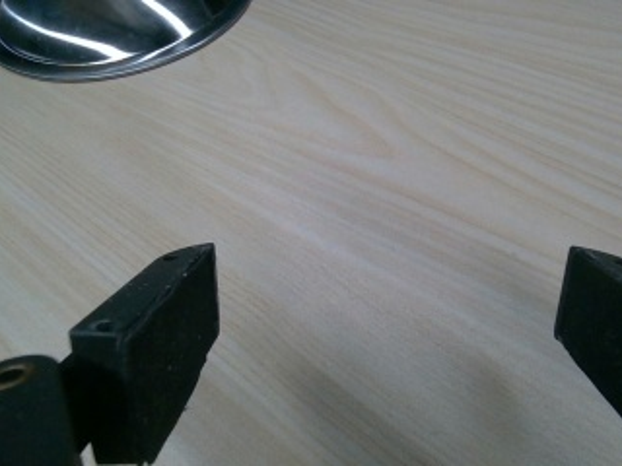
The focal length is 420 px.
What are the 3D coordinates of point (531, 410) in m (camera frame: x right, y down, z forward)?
(0.060, 0.048, 0.110)

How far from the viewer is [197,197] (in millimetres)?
163

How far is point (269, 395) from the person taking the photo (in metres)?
0.121

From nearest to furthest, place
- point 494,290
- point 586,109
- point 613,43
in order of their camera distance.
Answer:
point 494,290, point 586,109, point 613,43

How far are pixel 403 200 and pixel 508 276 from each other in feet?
0.146

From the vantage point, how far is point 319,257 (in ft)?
0.470

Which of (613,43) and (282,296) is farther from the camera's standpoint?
(613,43)

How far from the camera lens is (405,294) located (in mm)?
133

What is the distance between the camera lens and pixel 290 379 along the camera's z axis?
123mm

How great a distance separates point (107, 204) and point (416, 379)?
0.127m

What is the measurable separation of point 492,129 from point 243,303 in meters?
0.119

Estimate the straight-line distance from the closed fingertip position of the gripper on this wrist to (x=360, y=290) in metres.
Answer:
0.027

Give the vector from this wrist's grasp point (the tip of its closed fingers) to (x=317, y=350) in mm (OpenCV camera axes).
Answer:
(-16, 29, 15)

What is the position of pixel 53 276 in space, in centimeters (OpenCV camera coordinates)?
(-8.7, 1.5, 15.0)

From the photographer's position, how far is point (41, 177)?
6.93 inches

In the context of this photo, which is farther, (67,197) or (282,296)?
(67,197)

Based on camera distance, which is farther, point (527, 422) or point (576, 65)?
point (576, 65)

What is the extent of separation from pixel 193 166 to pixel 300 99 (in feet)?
0.179

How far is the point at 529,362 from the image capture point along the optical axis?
117 millimetres

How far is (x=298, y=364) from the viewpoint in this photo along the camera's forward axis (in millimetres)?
125

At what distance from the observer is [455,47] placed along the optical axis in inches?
7.74

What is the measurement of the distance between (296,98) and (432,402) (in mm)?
136

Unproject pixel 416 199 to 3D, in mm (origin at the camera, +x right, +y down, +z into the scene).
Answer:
(39, -12, 152)

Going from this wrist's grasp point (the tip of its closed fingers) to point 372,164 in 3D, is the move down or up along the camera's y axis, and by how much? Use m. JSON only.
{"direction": "up", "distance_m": 0.033}

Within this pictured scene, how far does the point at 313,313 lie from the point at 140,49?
163 mm

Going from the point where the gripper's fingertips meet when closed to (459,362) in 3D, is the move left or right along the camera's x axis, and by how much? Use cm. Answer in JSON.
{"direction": "right", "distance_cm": 2.5}

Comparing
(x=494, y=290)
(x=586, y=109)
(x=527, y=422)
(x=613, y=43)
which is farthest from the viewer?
(x=613, y=43)
